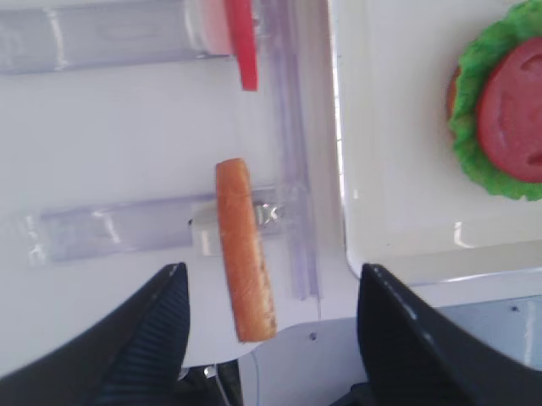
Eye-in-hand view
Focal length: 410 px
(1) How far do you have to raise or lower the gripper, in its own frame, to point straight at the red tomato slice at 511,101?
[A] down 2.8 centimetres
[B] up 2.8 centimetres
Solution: B
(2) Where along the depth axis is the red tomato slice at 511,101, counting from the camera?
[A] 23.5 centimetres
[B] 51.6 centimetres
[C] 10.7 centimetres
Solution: A
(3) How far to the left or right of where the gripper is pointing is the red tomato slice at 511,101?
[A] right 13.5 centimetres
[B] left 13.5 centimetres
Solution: A
